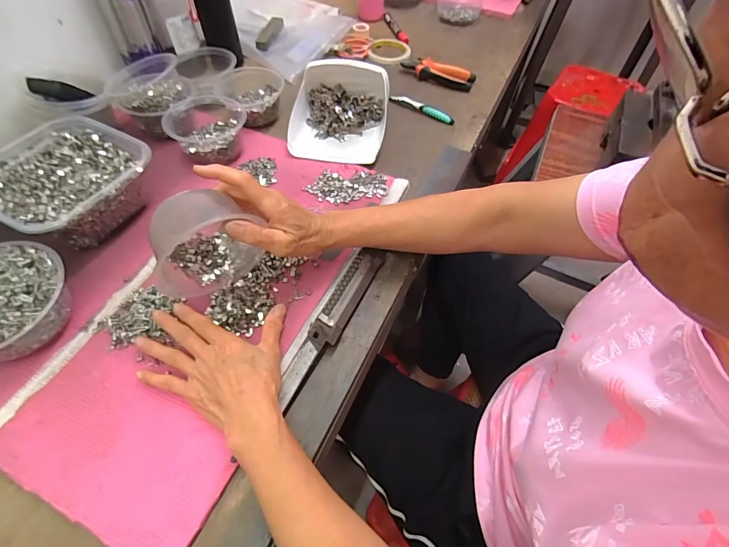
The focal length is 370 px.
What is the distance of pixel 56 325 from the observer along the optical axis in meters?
0.393

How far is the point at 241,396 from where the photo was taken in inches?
13.22

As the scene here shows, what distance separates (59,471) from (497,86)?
881mm

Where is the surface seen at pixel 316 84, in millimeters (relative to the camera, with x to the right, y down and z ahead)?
(-85, -329, 646)

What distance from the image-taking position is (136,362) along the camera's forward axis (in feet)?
1.292

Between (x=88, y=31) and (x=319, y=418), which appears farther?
(x=88, y=31)

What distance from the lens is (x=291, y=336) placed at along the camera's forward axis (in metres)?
0.417

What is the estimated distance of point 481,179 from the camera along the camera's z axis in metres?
1.560

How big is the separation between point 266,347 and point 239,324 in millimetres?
54

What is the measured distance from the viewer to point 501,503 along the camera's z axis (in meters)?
0.394

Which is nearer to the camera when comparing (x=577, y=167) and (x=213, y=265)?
(x=213, y=265)

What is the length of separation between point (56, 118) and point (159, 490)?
505mm

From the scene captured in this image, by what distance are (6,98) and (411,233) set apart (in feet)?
1.988

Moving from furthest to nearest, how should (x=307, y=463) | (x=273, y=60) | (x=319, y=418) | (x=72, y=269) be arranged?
(x=273, y=60)
(x=72, y=269)
(x=319, y=418)
(x=307, y=463)

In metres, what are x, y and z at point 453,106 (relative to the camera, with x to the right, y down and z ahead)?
(0.170, -0.322, 0.713)

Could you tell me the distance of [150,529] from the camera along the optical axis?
0.312 meters

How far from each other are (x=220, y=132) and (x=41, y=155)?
0.757ft

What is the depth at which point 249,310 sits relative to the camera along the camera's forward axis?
0.422m

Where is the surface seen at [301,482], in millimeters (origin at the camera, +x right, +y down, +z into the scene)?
(-51, 168, 298)

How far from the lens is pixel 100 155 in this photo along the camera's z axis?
50.0cm

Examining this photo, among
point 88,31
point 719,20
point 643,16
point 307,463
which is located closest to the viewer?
point 307,463

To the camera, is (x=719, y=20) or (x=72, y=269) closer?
(x=72, y=269)

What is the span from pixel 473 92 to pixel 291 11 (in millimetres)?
469
